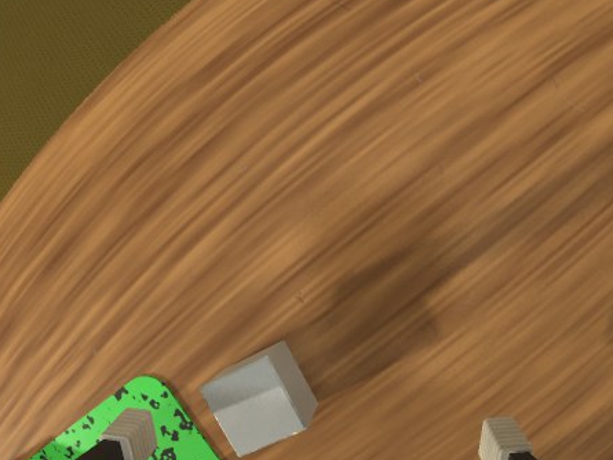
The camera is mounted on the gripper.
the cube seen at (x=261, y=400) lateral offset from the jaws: left: 15 mm
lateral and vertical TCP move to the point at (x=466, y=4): right: 49 mm, up: 129 mm
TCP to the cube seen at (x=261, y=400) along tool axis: 9 mm
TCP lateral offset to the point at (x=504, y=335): right: 59 mm
